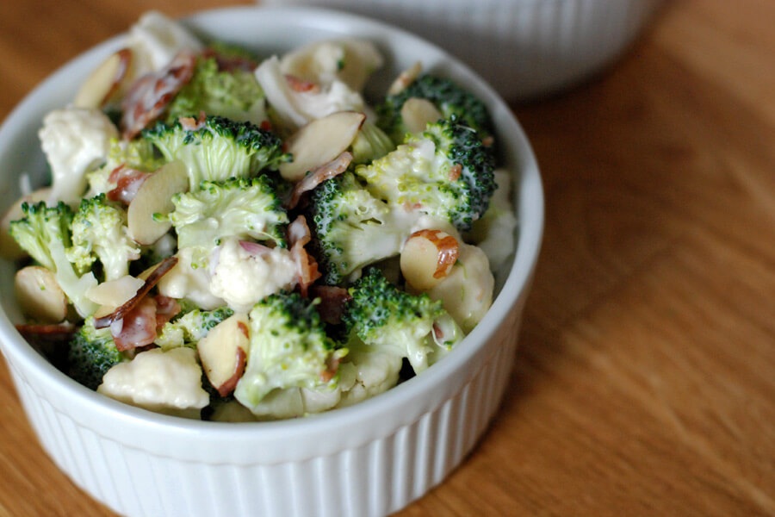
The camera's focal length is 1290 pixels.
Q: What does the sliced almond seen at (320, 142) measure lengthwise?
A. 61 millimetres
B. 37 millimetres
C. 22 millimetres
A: C
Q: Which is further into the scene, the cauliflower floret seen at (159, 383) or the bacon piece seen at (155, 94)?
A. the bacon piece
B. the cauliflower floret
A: A
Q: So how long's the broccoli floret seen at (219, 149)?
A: 31 millimetres
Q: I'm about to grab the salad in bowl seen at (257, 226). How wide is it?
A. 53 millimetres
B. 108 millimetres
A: B
